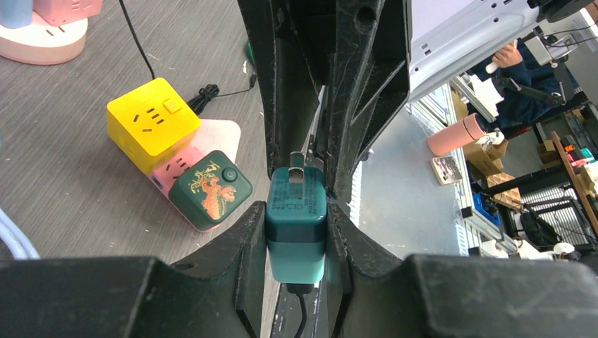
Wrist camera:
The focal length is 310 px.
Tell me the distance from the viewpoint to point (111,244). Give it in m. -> 0.29 metres
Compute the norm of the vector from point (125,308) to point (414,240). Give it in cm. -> 64 centimetres
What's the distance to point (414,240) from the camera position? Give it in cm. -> 61 centimetres
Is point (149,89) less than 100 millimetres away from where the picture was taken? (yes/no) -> No
